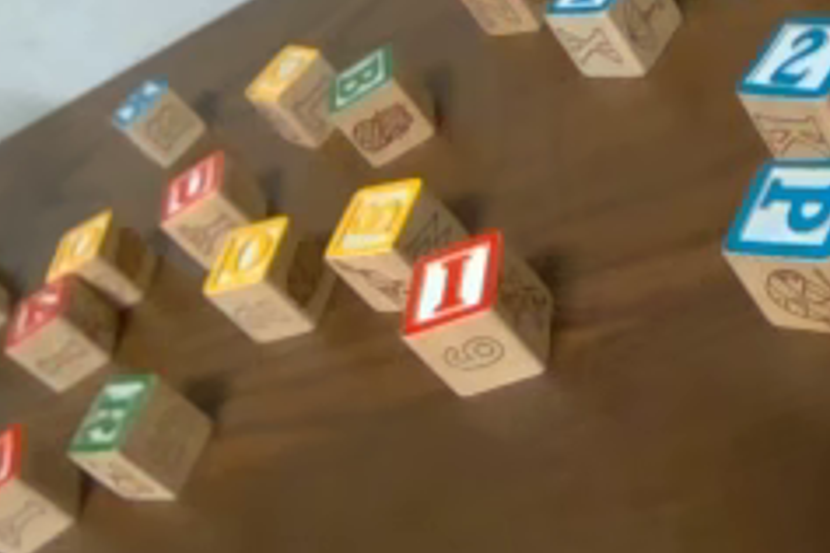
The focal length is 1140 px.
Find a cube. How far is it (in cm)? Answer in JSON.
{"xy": [821, 236], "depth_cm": 25.7}
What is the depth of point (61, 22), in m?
0.68
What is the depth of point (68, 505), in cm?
39.8
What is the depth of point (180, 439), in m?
0.38
